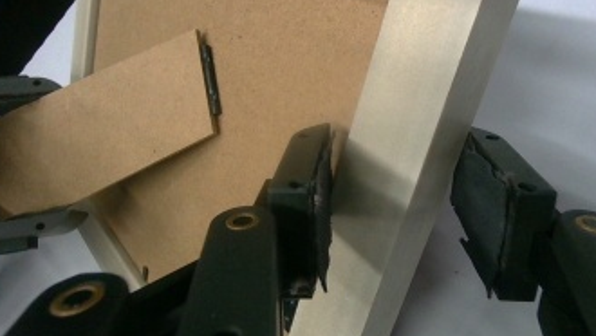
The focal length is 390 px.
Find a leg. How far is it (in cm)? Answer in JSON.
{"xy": [89, 130], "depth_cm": 17.2}
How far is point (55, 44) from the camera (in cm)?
43.2
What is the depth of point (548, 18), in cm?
17.4
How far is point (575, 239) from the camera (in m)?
0.064
